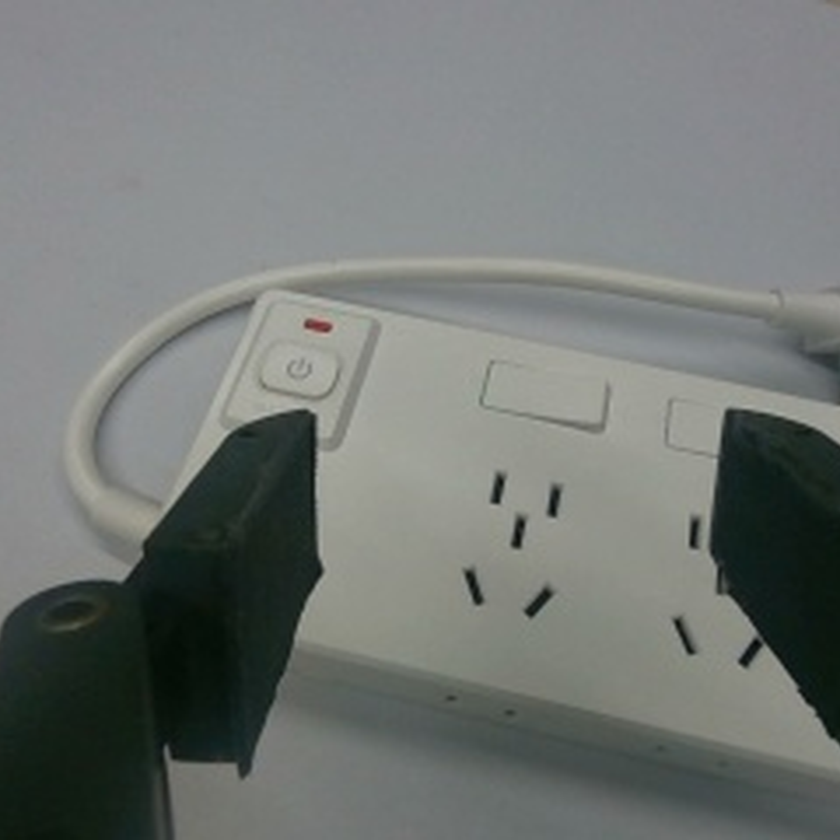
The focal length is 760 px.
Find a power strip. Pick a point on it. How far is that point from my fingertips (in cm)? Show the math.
Where the fingertips would meet: pixel (506, 463), depth ≈ 11.2 cm
Power strip: pixel (523, 603), depth ≈ 15.8 cm
Ahead = object depth − fingertip depth = 15.8 − 11.2 = 4.6 cm
Right of the fingertips ≈ 0.7 cm
Down from the fingertips ≈ 3.2 cm
Straight-line distance = √(ahead² + right² + down²) = √(4.6² + 0.7² + 3.2²) = 5.6 cm
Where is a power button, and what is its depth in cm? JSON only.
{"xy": [302, 369], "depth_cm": 18.2}
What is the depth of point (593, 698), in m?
0.149
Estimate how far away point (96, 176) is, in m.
0.250
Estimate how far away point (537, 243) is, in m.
0.241
